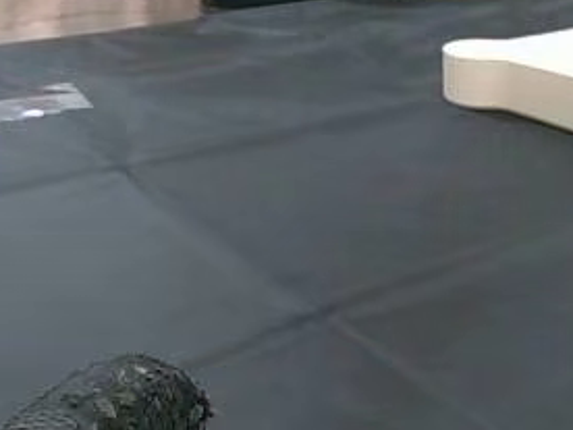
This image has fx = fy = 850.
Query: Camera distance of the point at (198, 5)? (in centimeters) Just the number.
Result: 115.1
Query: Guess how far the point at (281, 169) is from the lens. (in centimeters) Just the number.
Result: 46.2
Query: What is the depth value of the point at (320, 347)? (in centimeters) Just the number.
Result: 29.8
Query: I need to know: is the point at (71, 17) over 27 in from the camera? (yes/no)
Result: yes
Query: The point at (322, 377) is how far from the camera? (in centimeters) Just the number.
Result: 28.1
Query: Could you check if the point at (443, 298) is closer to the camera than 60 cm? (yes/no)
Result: yes
